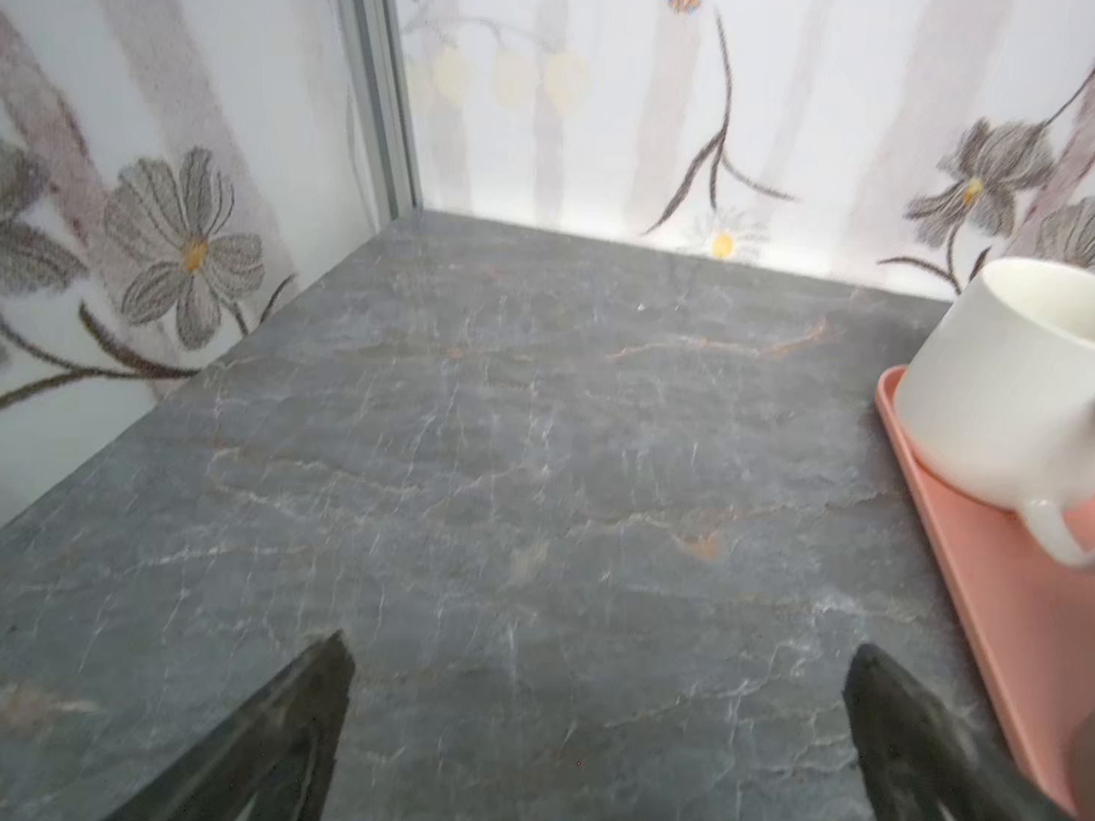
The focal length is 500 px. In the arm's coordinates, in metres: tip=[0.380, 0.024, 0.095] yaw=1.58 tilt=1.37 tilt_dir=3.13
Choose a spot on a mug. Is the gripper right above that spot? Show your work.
Mug: pixel (1053, 362)
Going straight down, the gripper lands at: (571, 811)
Gap right in the picture ≈ 0.185 m
Gap up in the picture ≈ 0.114 m
Picture right, in the arm's axes = (cos(yaw), sin(yaw)) = (cos(1.58), sin(1.58)) = (-0.009, 1.000)
Picture up, in the arm's axes = (-sin(yaw), cos(yaw)) = (-1.000, -0.009)
Move = gap right × picture right + gap up × picture up = 0.185 × (-0.009, 1.000) + 0.114 × (-1.000, -0.009) = (-0.116, 0.184) m
New position = tip + move = (0.380, 0.024) + (-0.116, 0.184) = (0.264, 0.208) m
Distance to move = √((-0.116)² + 0.184²) = 0.218 m
Lined up (within 0.02 m)? 0.218 ≥ 0.02, so no
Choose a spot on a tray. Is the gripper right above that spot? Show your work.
Tray: pixel (1068, 635)
Going straight down, the gripper lands at: (571, 811)
Gap right in the picture ≈ 0.193 m
Gap up in the picture ≈ 0.050 m
Picture right, in the arm's axes = (cos(yaw), sin(yaw)) = (cos(1.58), sin(1.58)) = (-0.009, 1.000)
Picture up, in the arm's axes = (-sin(yaw), cos(yaw)) = (-1.000, -0.009)
Move = gap right × picture right + gap up × picture up = 0.193 × (-0.009, 1.000) + 0.050 × (-1.000, -0.009) = (-0.052, 0.193) m
New position = tip + move = (0.380, 0.024) + (-0.052, 0.193) = (0.328, 0.217) m
Distance to move = √((-0.052)² + 0.193²) = 0.200 m
Lined up (within 0.02 m)? 0.200 ≥ 0.02, so no
